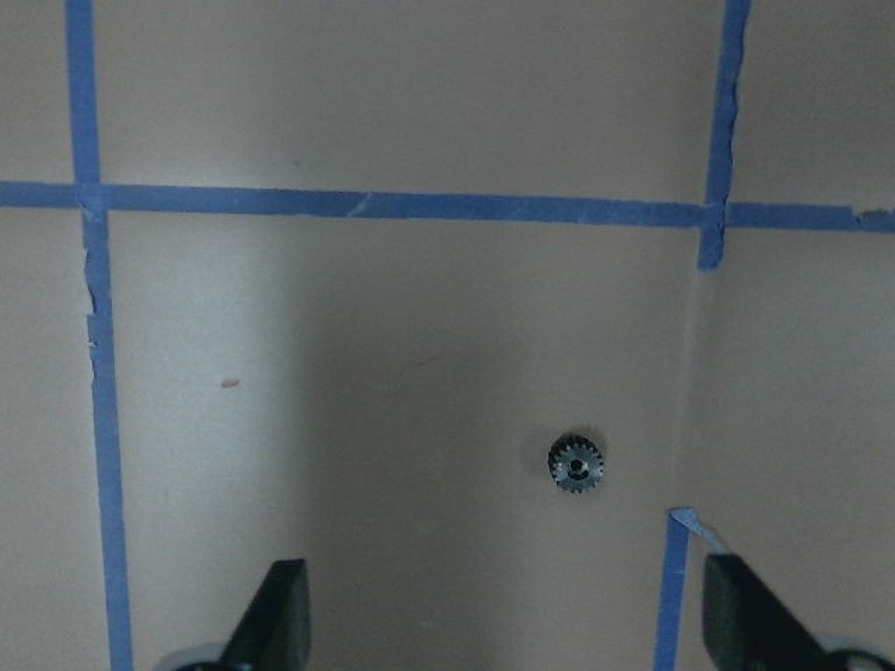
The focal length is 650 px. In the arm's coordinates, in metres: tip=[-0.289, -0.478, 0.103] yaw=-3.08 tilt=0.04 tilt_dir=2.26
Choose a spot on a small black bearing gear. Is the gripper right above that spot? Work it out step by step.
Small black bearing gear: pixel (574, 460)
Where the gripper would land: (476, 437)
Offset right in the picture ≈ 0.039 m
Offset up in the picture ≈ -0.009 m
Picture right, in the arm's axes = (cos(yaw), sin(yaw)) = (cos(-3.08), sin(-3.08)) = (-0.998, -0.062)
Picture up, in the arm's axes = (-sin(yaw), cos(yaw)) = (0.062, -0.998)
Move = offset right · picture right + offset up · picture up = 0.039 · (-0.998, -0.062) + (-0.009) · (0.062, -0.998) = (-0.039, 0.007) m
Goal = tip + move = (-0.289, -0.478) + (-0.039, 0.007) = (-0.328, -0.471) m
Length of the move = √((-0.039)² + 0.007²) = 0.040 m
Lined up (within 0.02 m)? 0.040 ≥ 0.02, so no
